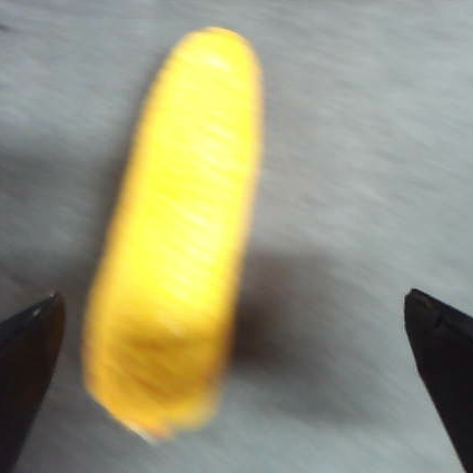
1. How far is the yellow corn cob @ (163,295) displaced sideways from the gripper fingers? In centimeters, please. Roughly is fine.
left by 2cm
